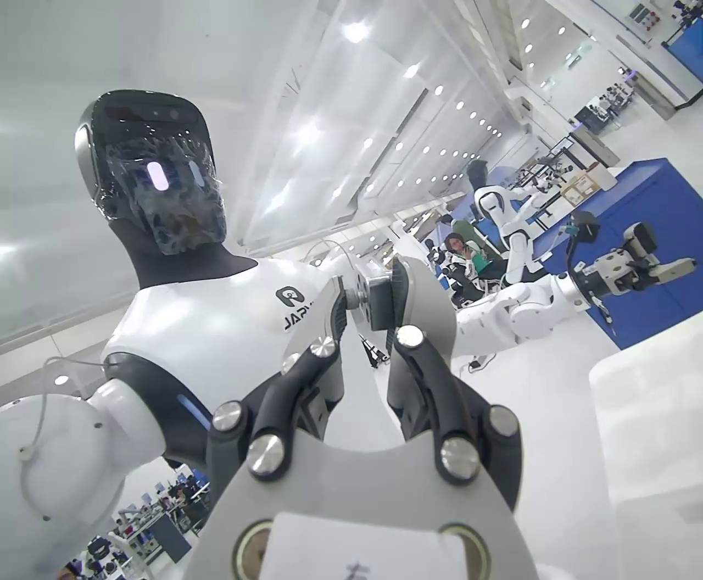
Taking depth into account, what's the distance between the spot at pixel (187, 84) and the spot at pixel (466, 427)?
391 centimeters
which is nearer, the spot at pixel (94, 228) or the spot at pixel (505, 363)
The spot at pixel (505, 363)
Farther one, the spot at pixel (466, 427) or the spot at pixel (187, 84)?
The spot at pixel (187, 84)
